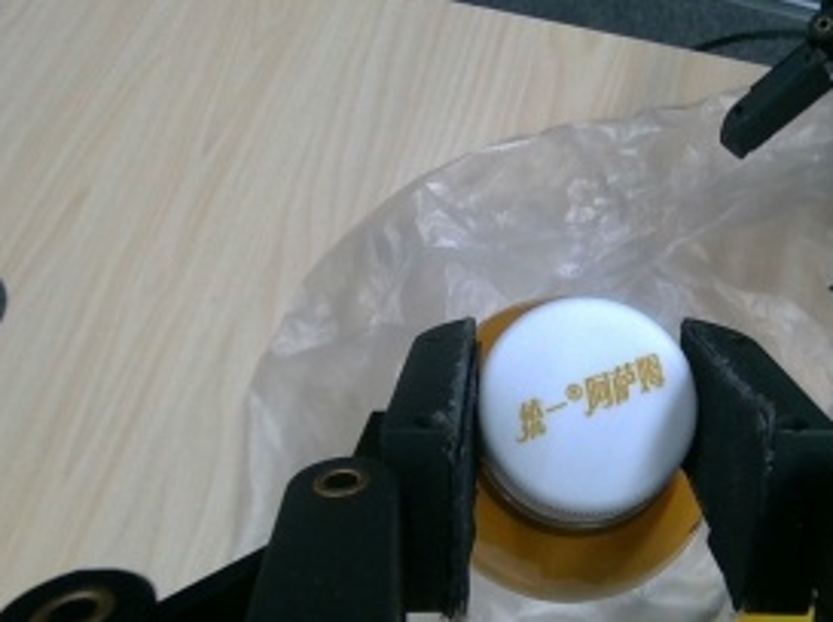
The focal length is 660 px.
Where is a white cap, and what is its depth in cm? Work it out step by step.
Location: (587, 413)
Edge pixels: (587, 300), (587, 525)
Apparent span = 525 − 300 = 225 px
Physical span ≈ 3.1 cm
Depth = focal length × physical span ÷ apparent span = 660 × 3.1 ÷ 225 = 9.1 cm
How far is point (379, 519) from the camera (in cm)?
6.4
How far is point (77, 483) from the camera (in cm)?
30.8
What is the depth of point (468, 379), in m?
0.093
